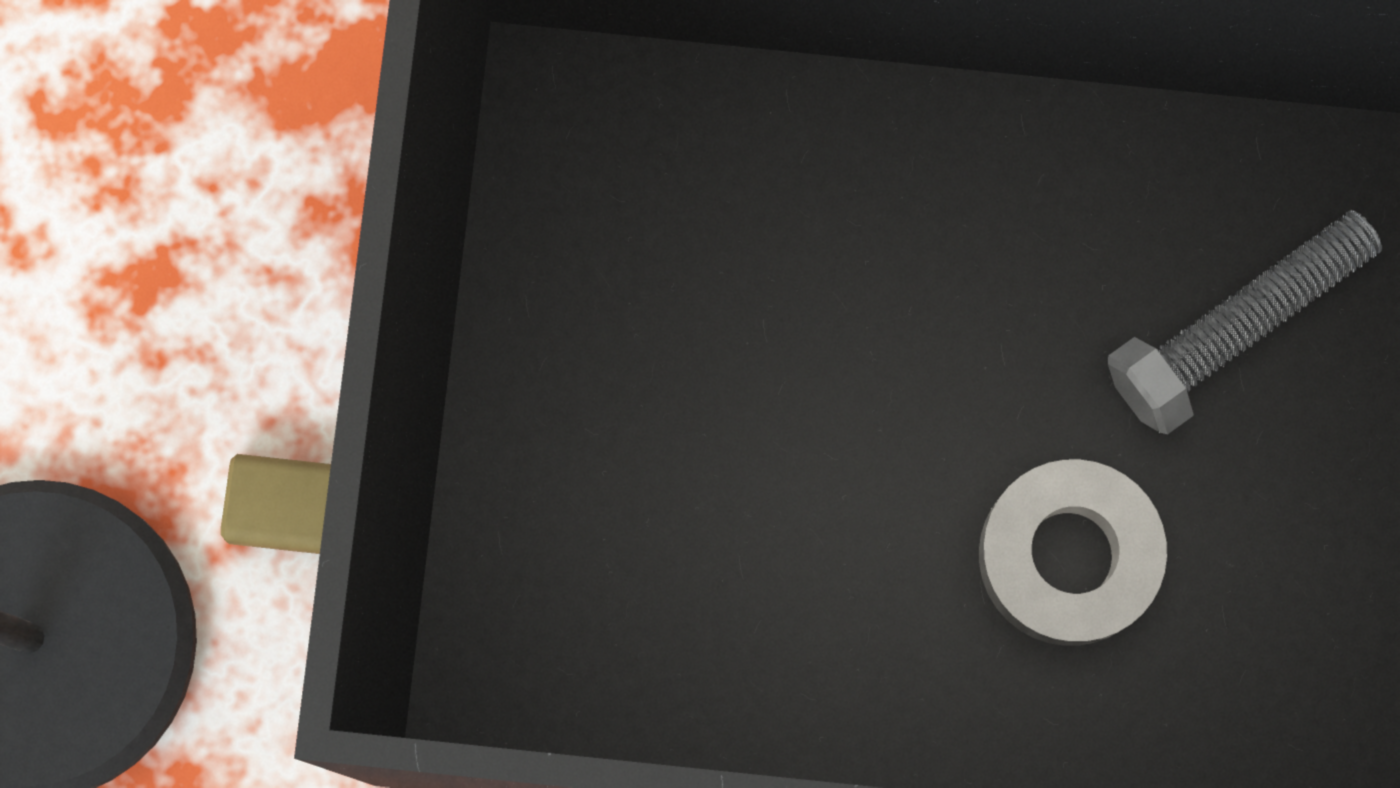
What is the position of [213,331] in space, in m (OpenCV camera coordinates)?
(-0.182, -0.023, 1.082)

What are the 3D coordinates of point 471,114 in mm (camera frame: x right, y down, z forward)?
(-84, -103, 1064)

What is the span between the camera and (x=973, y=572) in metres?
1.065

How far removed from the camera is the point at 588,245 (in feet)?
3.561

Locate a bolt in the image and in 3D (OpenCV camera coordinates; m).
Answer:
(1237, 323), at (0.197, -0.026, 1.058)

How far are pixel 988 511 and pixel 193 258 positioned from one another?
312mm

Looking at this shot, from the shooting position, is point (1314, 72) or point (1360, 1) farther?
point (1314, 72)

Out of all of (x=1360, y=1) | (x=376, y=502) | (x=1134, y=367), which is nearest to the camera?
(x=376, y=502)

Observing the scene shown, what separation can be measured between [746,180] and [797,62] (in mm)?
50

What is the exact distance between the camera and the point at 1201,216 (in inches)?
42.84

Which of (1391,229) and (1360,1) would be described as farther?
(1391,229)

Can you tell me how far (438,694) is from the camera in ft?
3.466

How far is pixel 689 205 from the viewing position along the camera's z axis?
1088mm

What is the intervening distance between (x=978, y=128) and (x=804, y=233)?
0.078m

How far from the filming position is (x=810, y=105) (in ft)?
3.592

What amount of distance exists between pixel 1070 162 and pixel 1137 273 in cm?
4.9

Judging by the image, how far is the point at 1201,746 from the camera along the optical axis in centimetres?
105.4

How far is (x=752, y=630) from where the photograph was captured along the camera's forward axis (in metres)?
1.061
